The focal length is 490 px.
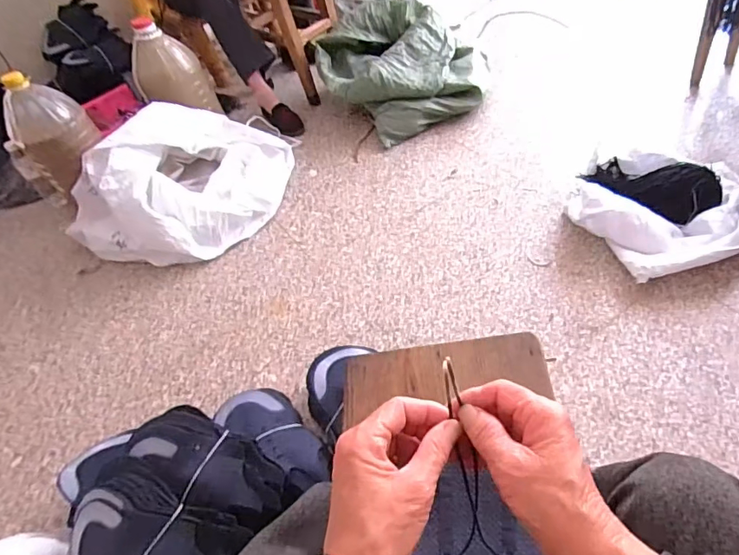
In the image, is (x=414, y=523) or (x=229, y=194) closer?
(x=414, y=523)

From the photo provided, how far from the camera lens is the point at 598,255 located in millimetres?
1109

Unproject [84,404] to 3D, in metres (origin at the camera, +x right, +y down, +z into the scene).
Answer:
(-0.584, 0.266, 1.154)

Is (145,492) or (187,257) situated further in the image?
(187,257)

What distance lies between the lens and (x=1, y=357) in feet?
4.161

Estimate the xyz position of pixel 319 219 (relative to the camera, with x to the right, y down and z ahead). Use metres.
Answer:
(-0.128, -0.160, 1.402)

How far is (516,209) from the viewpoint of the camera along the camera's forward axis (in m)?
1.278

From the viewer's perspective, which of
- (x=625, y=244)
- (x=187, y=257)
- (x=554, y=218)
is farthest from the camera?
(x=187, y=257)

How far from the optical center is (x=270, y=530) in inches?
21.08

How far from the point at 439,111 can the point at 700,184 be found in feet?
2.635

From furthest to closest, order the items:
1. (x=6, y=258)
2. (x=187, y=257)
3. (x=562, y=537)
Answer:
(x=6, y=258) > (x=187, y=257) > (x=562, y=537)

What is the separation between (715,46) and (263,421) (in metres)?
1.680

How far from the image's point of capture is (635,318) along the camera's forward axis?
0.984 m

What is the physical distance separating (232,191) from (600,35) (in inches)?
60.35

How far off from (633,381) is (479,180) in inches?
27.92

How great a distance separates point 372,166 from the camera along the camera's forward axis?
4.976 feet

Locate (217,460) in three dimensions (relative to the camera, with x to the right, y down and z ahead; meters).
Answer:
(-0.231, 0.288, 0.835)

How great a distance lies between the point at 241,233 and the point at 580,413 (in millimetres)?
981

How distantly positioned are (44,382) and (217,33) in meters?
1.196

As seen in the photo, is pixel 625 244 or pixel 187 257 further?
pixel 187 257

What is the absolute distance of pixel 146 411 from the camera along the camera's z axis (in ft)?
3.673

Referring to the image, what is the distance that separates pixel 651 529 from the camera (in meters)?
0.365

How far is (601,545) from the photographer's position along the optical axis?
255mm
